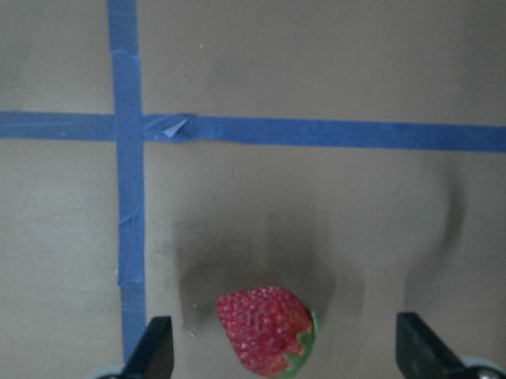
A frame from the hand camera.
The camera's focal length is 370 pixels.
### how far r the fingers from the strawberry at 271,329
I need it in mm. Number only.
32

